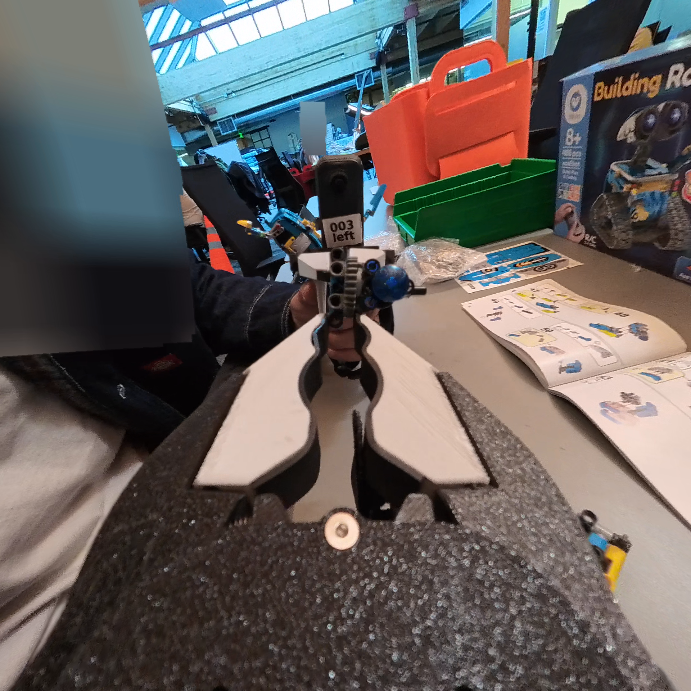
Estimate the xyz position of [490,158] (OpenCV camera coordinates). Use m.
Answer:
(0.339, -0.438, 0.679)

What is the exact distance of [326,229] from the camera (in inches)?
11.79

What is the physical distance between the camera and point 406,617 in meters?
0.04

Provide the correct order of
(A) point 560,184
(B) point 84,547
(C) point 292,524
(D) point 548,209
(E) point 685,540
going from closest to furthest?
(C) point 292,524 < (E) point 685,540 < (B) point 84,547 < (A) point 560,184 < (D) point 548,209

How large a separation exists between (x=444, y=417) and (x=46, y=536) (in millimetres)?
351

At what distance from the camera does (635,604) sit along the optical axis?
0.15m

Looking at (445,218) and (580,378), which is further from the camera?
(445,218)

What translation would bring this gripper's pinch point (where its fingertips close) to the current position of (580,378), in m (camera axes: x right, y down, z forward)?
(0.218, 0.046, 0.116)

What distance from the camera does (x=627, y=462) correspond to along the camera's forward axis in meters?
0.21

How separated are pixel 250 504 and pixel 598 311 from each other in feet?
1.31

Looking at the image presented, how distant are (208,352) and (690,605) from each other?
45.5 centimetres

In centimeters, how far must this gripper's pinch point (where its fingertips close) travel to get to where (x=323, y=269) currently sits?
3.5

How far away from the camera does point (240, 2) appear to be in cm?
444.4

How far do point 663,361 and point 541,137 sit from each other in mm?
897

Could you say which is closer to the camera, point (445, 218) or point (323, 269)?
point (323, 269)

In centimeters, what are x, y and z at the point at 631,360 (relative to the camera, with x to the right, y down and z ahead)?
(26.2, 1.4, 26.5)

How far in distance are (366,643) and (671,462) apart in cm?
26.8

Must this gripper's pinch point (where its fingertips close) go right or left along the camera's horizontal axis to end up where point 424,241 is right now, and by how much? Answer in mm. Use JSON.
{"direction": "right", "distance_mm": 149}

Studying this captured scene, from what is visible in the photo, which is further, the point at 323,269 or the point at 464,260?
the point at 464,260

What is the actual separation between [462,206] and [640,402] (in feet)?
1.36

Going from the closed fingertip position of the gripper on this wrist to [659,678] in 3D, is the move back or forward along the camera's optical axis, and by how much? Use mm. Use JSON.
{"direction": "back", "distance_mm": 113}

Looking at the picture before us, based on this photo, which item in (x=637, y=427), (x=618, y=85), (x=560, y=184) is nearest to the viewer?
(x=637, y=427)

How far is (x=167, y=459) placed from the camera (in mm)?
68

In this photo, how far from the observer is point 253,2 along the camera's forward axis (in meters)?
4.65

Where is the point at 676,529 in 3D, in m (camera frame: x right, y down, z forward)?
(0.197, 0.109, 0.173)

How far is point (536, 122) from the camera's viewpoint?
1.12 m

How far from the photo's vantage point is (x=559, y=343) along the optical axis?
0.29 m
